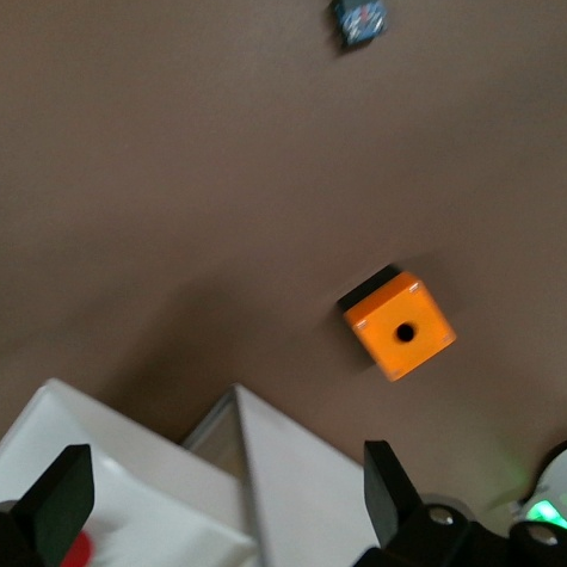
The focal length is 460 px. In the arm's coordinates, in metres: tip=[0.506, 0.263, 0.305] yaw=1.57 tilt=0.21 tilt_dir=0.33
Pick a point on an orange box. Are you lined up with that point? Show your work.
Orange box: at (393, 313)
Going straight down, the gripper lands at: (223, 247)
Gap right in the picture ≈ 0.156 m
Gap up in the picture ≈ -0.055 m
Picture right, in the arm's axes = (cos(yaw), sin(yaw)) = (cos(1.57), sin(1.57)) = (0.001, 1.000)
Picture up, in the arm's axes = (-sin(yaw), cos(yaw)) = (-1.000, 0.001)
Move = gap right × picture right + gap up × picture up = 0.156 × (0.001, 1.000) + (-0.055) × (-1.000, 0.001) = (0.055, 0.156) m
Target = tip + move = (0.506, 0.263) + (0.055, 0.156) = (0.561, 0.419) m
Distance to move = √(0.055² + 0.156²) = 0.165 m
Lined up (within 0.02 m)? 0.165 ≥ 0.02, so no
